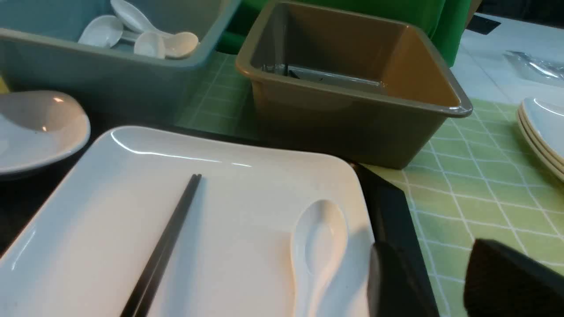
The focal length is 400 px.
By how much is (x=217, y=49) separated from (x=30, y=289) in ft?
1.535

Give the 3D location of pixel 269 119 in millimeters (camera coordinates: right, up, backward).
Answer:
(-21, 47, -401)

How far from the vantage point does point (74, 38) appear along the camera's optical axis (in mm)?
513

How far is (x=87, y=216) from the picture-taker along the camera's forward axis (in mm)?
298

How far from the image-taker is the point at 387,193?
35.0 cm

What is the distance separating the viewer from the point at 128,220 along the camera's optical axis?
0.993 feet

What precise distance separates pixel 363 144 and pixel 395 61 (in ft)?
0.795

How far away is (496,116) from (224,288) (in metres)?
0.505

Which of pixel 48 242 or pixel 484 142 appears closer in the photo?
pixel 48 242

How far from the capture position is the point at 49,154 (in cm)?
35.1

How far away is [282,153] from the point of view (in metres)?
0.381

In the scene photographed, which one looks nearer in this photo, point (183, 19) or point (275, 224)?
point (275, 224)

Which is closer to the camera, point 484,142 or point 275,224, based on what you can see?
point 275,224

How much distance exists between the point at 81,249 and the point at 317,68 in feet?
1.475

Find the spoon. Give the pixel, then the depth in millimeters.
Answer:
[320,242], 312 millimeters

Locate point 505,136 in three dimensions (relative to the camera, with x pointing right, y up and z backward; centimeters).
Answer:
(29.1, 4.0, -54.5)

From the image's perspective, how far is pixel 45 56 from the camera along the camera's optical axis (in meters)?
0.365

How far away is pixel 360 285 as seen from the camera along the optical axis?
0.282m
